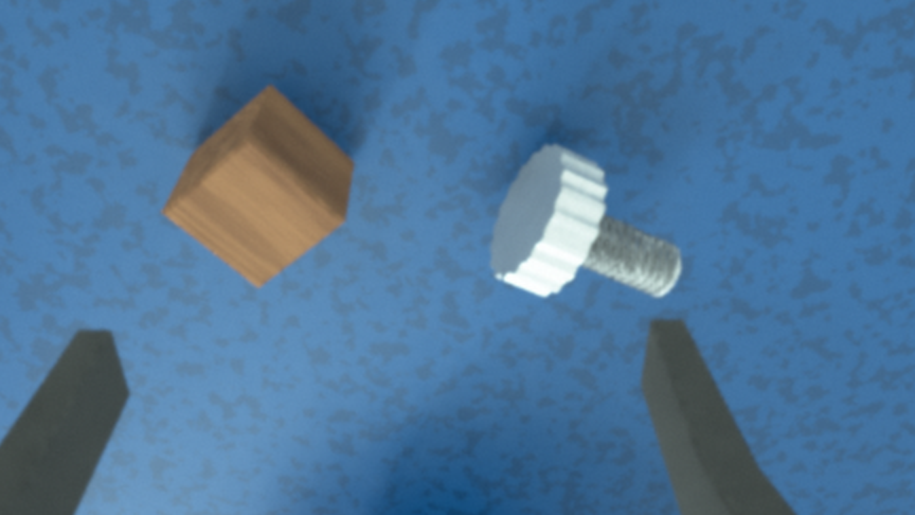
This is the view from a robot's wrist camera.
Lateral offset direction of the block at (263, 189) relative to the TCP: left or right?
Looks like left.
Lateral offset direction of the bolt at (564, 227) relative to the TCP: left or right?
Looks like right.
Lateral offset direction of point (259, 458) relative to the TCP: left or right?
Looks like left.
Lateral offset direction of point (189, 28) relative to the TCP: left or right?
Looks like left.
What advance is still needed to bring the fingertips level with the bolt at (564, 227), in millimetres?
It's 65mm.
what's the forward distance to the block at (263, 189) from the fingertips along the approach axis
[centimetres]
6.7cm along the approach axis.
